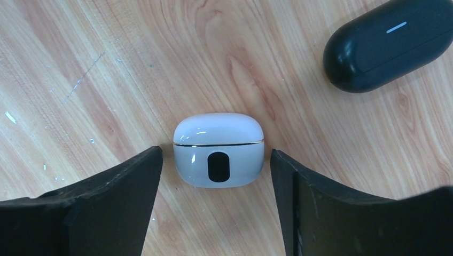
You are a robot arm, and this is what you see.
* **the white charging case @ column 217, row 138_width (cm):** 5
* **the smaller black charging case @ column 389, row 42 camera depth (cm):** 11
